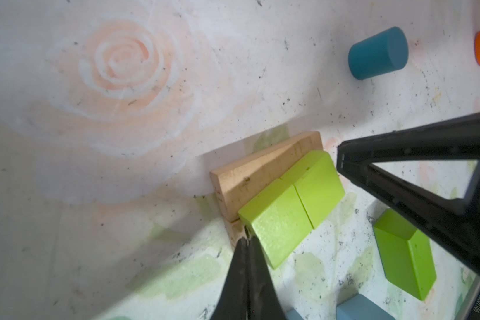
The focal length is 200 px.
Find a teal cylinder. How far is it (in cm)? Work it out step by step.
Position in the image: (377, 56)
Edges: (372, 36), (383, 73)
Span in the image = √((383 − 372)² + (73 − 36)²) = 39 px
Physical span ≈ 2.8 cm
Distance = focal length × physical span / span in the image = 200 × 2.8 / 39 = 14.4 cm
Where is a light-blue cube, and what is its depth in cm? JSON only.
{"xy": [358, 308], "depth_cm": 15.8}
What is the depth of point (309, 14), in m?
0.147
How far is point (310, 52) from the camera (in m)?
0.147
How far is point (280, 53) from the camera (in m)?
0.134
